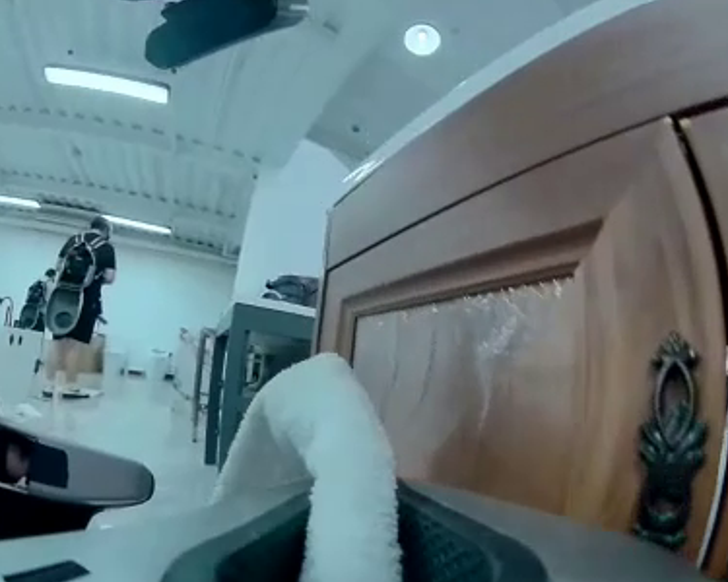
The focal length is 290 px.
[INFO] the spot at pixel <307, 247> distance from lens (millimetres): 4051
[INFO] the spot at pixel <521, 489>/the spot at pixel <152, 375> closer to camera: spot at pixel <521, 489>
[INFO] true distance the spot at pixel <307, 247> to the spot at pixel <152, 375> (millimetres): 4003
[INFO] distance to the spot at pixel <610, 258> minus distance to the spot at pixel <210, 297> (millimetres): -5484
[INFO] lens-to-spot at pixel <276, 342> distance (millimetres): 1174
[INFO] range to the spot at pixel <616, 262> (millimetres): 88
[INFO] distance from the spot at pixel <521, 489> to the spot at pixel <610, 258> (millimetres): 98
